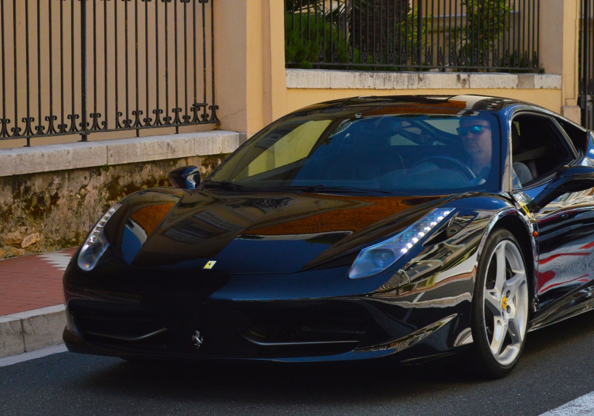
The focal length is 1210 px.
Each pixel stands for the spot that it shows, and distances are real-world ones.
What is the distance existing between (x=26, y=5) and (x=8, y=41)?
3.72m

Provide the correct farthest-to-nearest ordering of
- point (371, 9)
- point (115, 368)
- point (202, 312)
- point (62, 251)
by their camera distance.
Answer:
point (371, 9), point (62, 251), point (115, 368), point (202, 312)

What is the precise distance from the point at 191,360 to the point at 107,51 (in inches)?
230

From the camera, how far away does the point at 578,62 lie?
55.7ft

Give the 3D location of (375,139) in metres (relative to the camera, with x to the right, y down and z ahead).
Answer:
(0.40, -0.35, 6.15)

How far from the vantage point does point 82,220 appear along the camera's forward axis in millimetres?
9787

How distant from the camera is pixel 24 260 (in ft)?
29.9

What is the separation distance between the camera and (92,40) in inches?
463

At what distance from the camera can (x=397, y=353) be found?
16.5 feet

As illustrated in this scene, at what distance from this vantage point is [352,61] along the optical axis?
1268 cm

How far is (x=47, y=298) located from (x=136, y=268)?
7.76 feet

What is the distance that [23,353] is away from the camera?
6.72 m

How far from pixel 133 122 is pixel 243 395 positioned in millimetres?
5669

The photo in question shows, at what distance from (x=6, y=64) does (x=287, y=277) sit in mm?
8355

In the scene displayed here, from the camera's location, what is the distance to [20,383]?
19.2ft

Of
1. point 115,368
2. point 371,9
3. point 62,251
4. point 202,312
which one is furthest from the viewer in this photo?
point 371,9

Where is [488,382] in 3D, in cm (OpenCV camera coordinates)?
(87, 79, 551)

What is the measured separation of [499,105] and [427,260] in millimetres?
1564

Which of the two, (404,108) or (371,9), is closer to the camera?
(404,108)

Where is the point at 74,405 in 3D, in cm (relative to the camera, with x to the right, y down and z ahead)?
(-98, 87, 534)

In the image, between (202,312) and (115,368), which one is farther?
(115,368)

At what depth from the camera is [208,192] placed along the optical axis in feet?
20.2

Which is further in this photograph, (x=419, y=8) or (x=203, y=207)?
(x=419, y=8)
